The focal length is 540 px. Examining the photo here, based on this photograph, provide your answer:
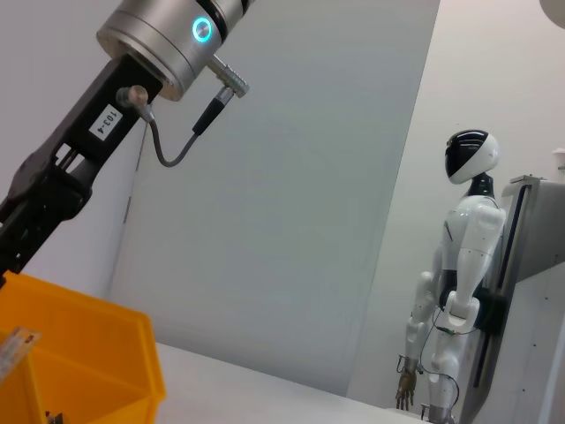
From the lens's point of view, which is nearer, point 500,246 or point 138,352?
point 138,352

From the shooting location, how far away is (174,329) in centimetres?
84.4

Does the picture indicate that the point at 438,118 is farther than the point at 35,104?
Yes

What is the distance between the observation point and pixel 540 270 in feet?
6.16

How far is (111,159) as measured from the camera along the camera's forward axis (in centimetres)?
76.5

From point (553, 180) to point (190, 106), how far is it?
1.65m

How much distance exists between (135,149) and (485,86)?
2281 mm

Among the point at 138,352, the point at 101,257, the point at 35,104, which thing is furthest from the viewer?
the point at 101,257

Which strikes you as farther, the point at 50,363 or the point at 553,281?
the point at 553,281

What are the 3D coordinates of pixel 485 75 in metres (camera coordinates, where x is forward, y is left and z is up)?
(2.672, -1.026, 0.685)

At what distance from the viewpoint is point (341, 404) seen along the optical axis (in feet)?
2.39

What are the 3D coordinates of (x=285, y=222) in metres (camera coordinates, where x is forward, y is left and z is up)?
(0.818, -0.014, -0.012)

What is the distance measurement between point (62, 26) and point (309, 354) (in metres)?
0.55

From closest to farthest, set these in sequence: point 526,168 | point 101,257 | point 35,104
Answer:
1. point 35,104
2. point 101,257
3. point 526,168

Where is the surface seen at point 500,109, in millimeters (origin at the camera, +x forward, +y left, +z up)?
(2642, -1092, 509)

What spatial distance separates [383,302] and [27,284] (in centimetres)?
223.2

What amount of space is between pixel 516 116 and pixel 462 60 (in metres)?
0.38

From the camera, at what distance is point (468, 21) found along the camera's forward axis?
8.879 ft

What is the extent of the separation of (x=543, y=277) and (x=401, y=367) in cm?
88.8

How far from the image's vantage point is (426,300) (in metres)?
2.31

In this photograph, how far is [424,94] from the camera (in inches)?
105.52

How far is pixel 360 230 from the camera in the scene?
802mm

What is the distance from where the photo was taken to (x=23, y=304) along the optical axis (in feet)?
1.70
